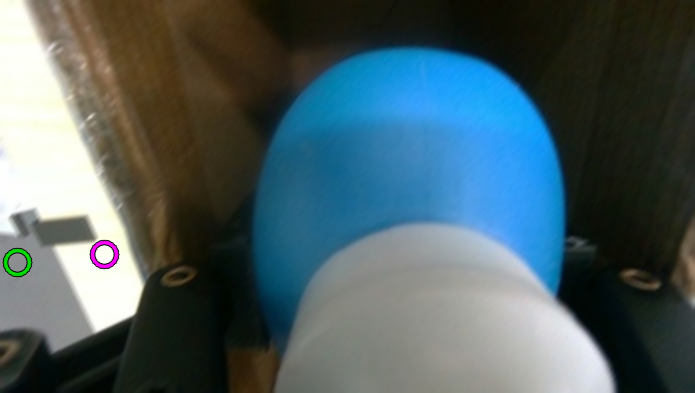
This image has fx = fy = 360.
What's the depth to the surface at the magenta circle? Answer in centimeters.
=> 28.2
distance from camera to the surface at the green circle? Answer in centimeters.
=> 30.0
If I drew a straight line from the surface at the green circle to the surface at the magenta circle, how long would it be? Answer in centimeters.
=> 8.9
